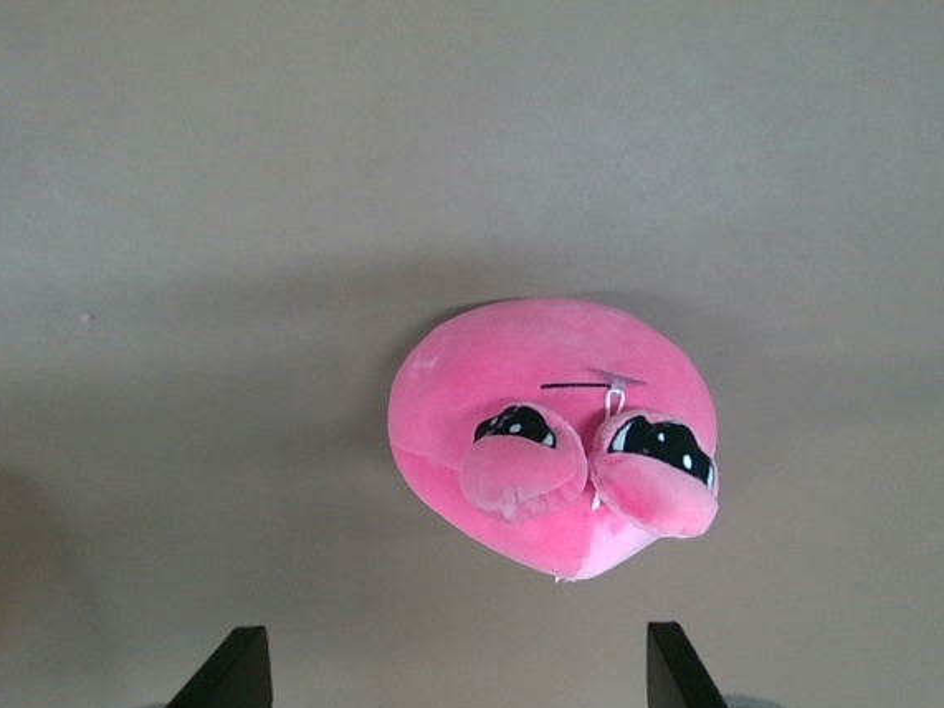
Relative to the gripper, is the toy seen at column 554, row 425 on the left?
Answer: Nope.
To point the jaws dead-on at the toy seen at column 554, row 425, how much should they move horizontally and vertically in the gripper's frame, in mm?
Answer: right: 34, up: 36
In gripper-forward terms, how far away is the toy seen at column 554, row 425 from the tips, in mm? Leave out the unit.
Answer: 114
